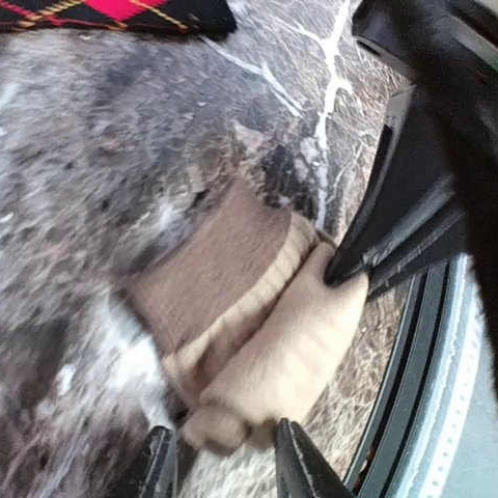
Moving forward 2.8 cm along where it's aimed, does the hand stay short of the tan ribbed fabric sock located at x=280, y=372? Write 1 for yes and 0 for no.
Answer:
0
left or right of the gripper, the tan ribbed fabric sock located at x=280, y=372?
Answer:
Should be right.
